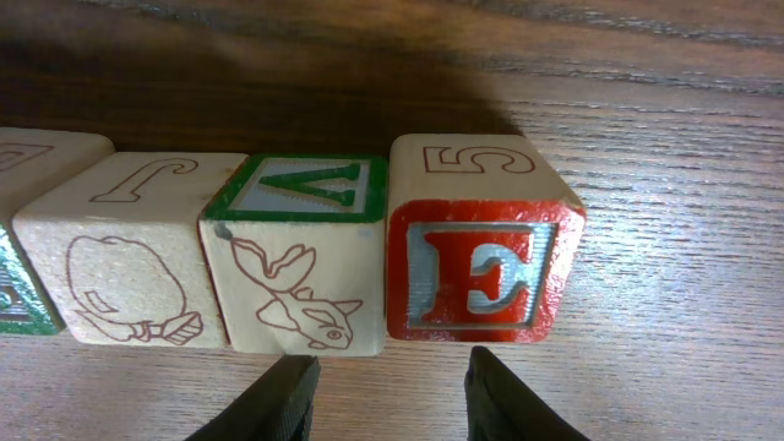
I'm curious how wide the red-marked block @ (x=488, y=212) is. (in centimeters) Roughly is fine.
3
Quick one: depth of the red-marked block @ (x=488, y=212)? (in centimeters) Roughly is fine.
6
